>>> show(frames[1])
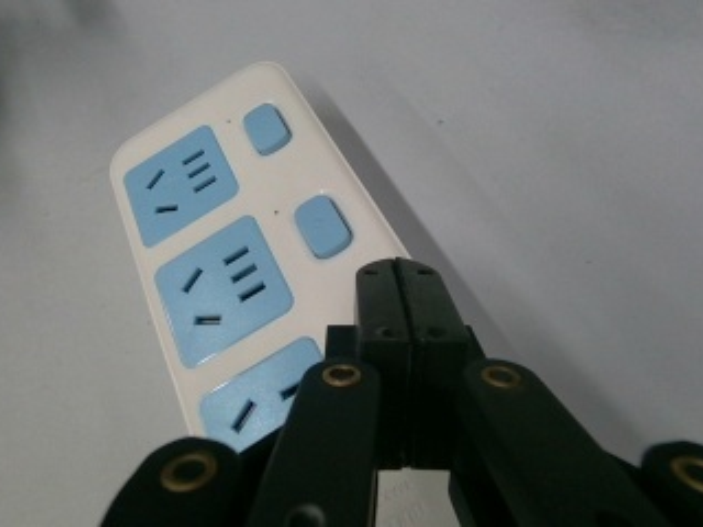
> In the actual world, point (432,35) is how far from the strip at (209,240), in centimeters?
about 12.0 centimetres
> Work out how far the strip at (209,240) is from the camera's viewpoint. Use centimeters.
about 13.8 centimetres
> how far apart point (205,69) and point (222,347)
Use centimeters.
about 14.7 centimetres
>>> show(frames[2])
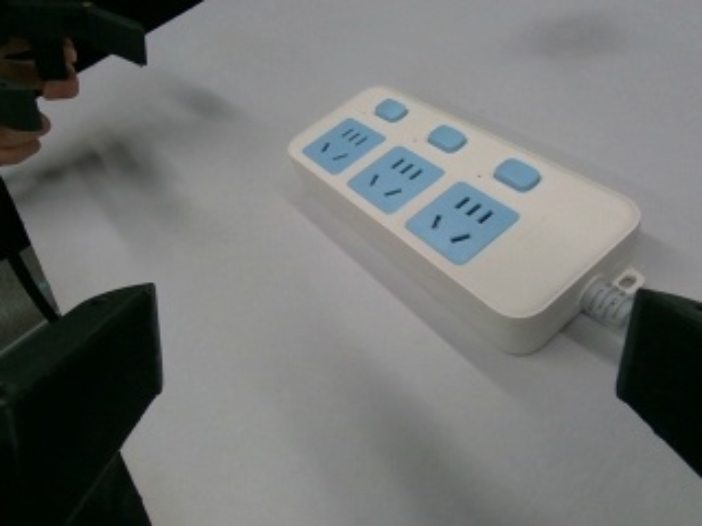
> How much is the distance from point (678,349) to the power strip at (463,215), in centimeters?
about 12.2 centimetres
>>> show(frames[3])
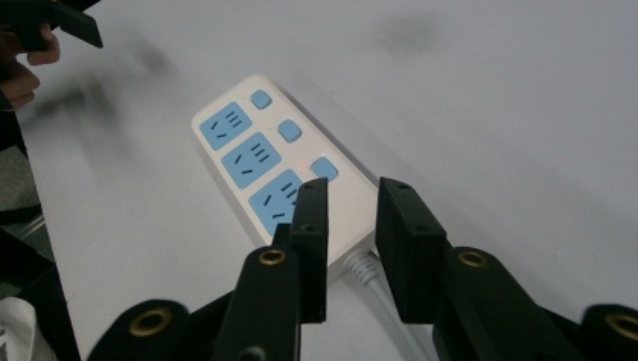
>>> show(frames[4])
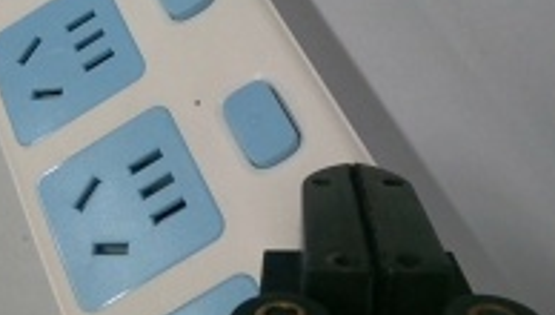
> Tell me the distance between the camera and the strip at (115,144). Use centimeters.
about 13.5 centimetres
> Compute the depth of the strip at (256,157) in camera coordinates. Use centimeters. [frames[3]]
about 22.4 centimetres
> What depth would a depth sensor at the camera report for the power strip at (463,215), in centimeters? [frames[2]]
about 19.6 centimetres
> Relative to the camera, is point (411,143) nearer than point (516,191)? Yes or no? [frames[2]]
no
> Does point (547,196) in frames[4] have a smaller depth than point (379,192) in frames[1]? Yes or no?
yes
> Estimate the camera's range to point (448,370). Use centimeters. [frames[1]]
about 7.5 centimetres
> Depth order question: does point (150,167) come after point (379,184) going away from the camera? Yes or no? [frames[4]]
yes
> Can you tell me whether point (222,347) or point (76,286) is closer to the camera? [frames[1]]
point (222,347)
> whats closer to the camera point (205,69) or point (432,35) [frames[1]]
point (432,35)
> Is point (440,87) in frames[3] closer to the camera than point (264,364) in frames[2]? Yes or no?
no
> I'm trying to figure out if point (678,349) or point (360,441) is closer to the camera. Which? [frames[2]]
point (678,349)
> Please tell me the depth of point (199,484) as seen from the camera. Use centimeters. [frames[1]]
about 5.4 centimetres
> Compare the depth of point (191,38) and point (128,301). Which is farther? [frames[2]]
point (191,38)
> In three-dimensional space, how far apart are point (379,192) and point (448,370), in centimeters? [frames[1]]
about 9.9 centimetres
